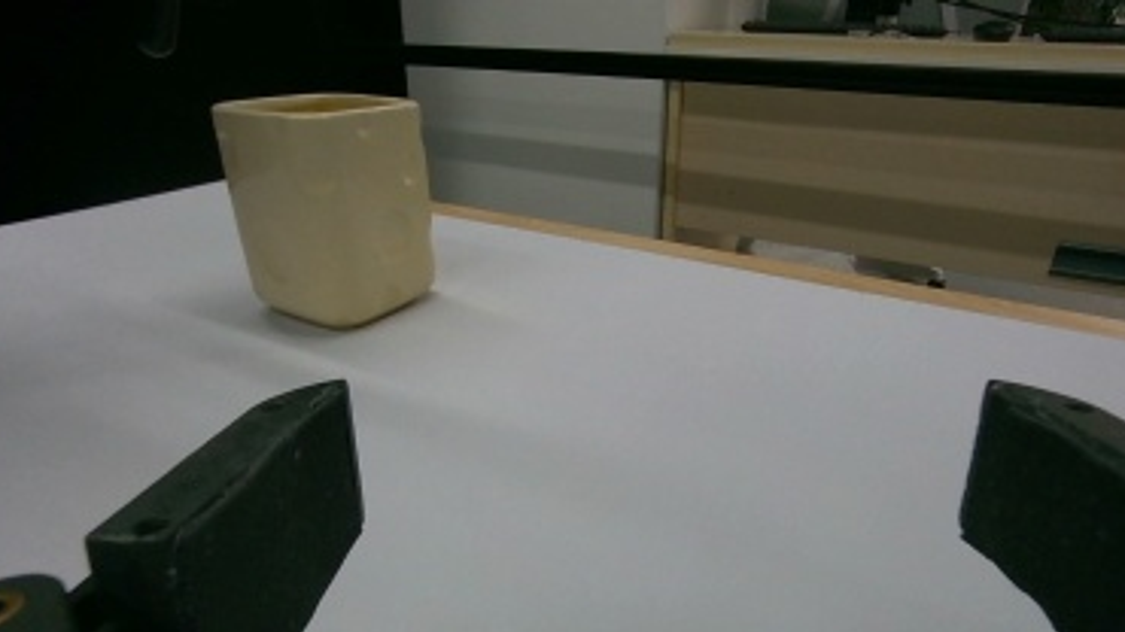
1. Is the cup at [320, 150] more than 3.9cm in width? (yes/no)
yes
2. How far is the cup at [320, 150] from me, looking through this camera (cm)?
about 30.5cm
